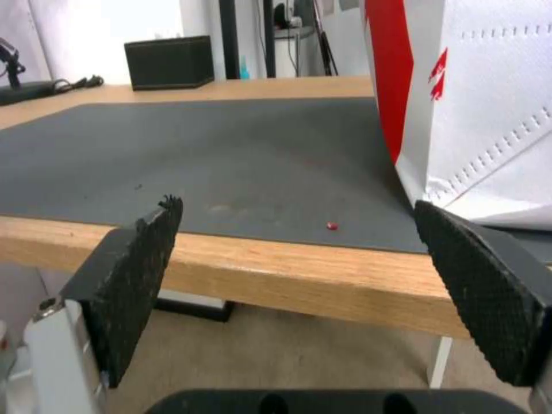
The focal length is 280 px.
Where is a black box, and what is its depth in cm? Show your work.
Location: (167, 64)
Edges: (129, 68), (212, 60)
Size in the image = sqrt((212 - 129)^2 + (68 - 60)^2) = 83 px
Actual size ≈ 23.0 cm
Depth = focal length * actual size / size in the image = 280 * 23.0 / 83 = 77.6 cm
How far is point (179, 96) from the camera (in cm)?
68.9
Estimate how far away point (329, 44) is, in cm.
286.4
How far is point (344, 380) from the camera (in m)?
1.007
